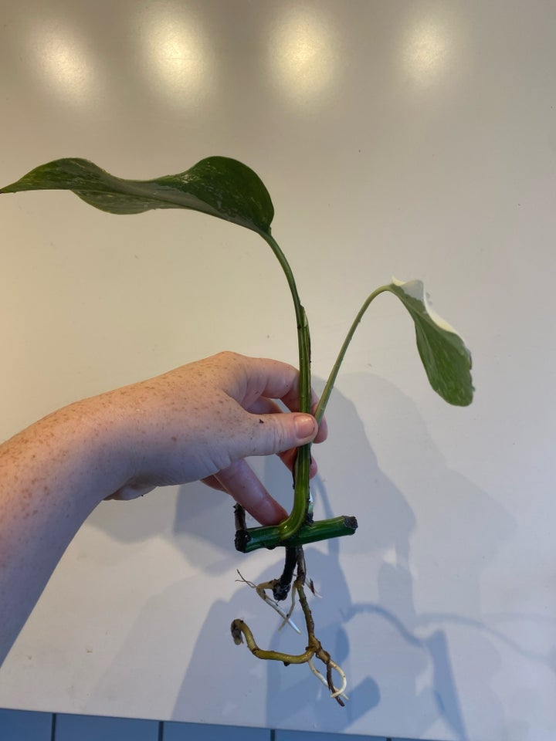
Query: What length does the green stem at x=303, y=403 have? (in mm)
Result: around 179 mm
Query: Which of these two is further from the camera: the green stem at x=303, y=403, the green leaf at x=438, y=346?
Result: the green stem
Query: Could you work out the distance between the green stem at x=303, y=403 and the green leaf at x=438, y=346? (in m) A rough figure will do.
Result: around 0.09 m
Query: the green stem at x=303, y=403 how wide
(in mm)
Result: around 7 mm
